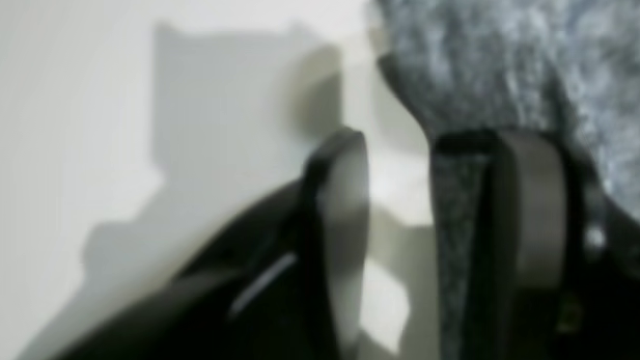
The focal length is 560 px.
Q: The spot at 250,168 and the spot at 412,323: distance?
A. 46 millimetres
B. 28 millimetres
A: A.
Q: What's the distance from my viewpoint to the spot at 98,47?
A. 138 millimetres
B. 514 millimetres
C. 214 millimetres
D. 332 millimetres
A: A.
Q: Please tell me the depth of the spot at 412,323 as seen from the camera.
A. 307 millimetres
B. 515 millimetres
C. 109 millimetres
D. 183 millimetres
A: C.
